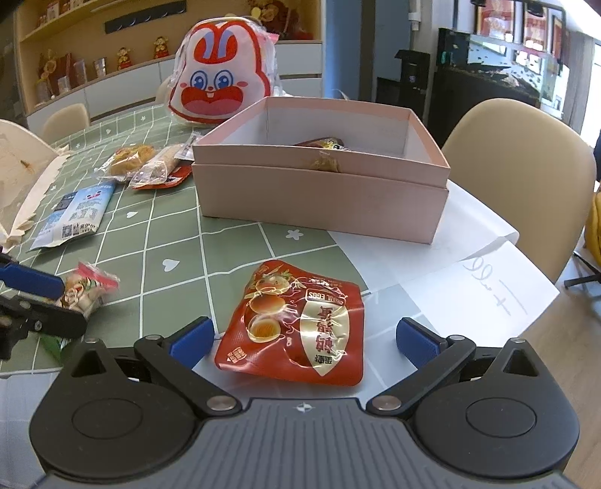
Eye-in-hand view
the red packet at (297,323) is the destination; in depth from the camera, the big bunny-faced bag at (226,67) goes closer
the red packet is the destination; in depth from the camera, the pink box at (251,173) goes closer
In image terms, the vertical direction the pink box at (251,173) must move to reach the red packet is down.
